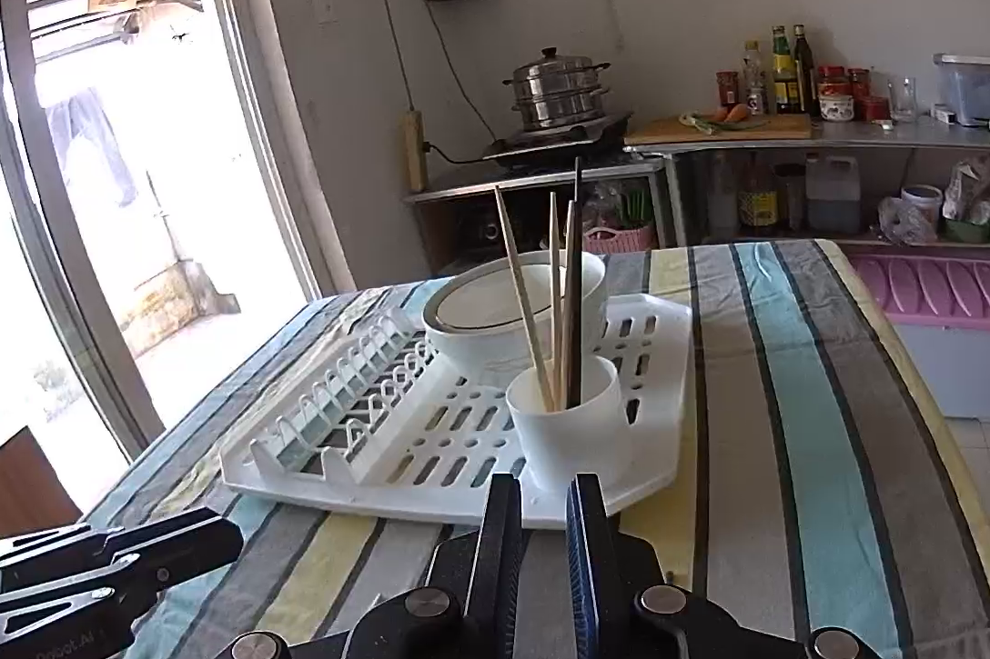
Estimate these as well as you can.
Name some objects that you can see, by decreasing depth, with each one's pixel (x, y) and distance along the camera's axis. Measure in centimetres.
clear plastic container: [722, 203]; 147.5 cm
pink plastic basket: [599, 240]; 136.3 cm
stainless steel pot: [552, 91]; 134.9 cm
clear plastic container: [833, 184]; 130.8 cm
wooden cutting board: [670, 130]; 124.5 cm
white bowl: [474, 321]; 46.7 cm
white dish rack: [384, 424]; 42.2 cm
white plastic cup: [590, 436]; 30.5 cm

